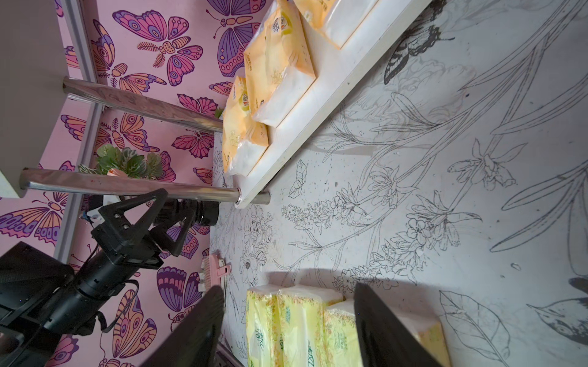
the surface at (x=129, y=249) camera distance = 0.279 metres
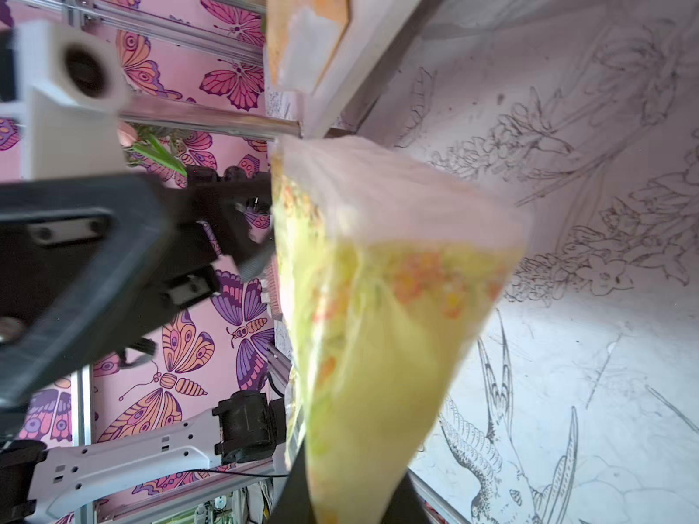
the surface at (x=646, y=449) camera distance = 0.140 metres
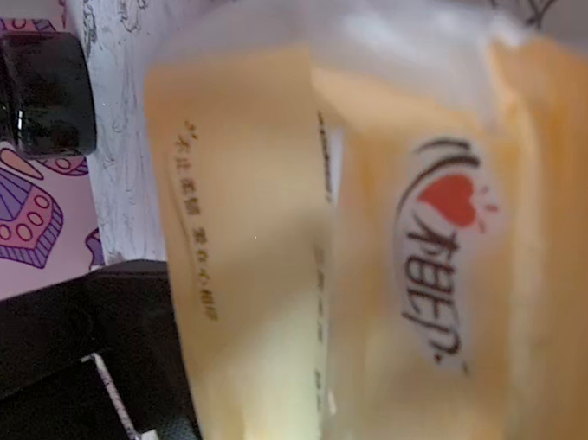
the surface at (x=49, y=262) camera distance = 0.650 metres
